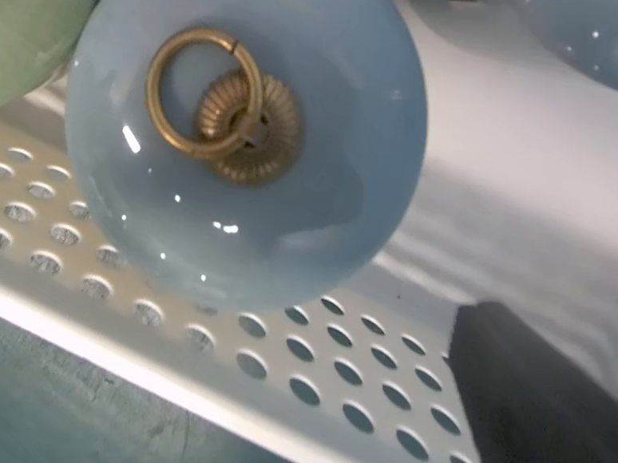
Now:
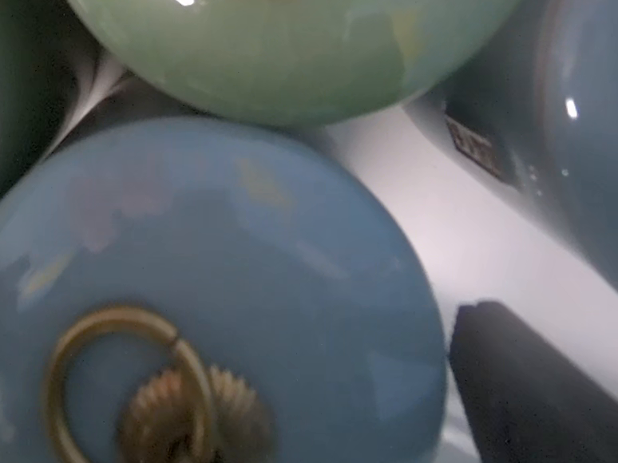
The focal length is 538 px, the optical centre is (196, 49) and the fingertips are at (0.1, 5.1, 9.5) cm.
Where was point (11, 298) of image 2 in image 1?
[123, 30]
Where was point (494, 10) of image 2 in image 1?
out of view
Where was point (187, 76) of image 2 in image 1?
out of view
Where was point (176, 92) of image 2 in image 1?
out of view
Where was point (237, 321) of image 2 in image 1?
[276, 41]
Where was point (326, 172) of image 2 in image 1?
out of view
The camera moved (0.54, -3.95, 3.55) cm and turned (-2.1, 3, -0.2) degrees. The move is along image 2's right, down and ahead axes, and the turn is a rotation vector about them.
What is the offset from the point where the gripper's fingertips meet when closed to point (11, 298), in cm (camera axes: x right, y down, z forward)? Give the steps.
Match in image 1: (123, 30)
Lens distortion: small
With the camera's turn undone = (123, 30) rotated by (2.1, -3, 0.2) degrees = (94, 10)
Shift in y = 10 - 298 = -288 px
Pixels from centre = 10 - 49 = -39 px
Depth = (focal length * move down - pixels from centre * move ahead) / shift = (538 * (-3.95) - (-39) * 3.55) / (-288) = (-2125.1 - (-138.45)) / (-288) = -1986.65 / (-288) = 6.9 cm
Right of the camera ~ -2.4 cm
Down from the camera ~ 3.0 cm
From the fingertips = (right, down, depth) - fingertips = (-2.4, 3.0, 6.9) - (0.1, 5.1, 9.5) = (-2.5, -2.1, -2.6) cm
Between the fingers? no
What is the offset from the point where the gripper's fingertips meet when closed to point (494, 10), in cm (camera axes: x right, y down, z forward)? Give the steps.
Match in image 1: out of view, so can't triangulate
Estimated depth ~ 7.7 cm
Right of the camera = (x - centre x) * depth / focal length = (494 - 196) * 7.7 / 538 = 4.3 cm
Down from the camera = (y - centre y) * depth / focal length = (10 - 49) * 7.7 / 538 = -0.6 cm
From the fingertips = (right, down, depth) - fingertips = (4.3, -0.6, 7.7) - (0.1, 5.1, 9.5) = (4.2, -5.7, -1.8) cm
Between the fingers? no
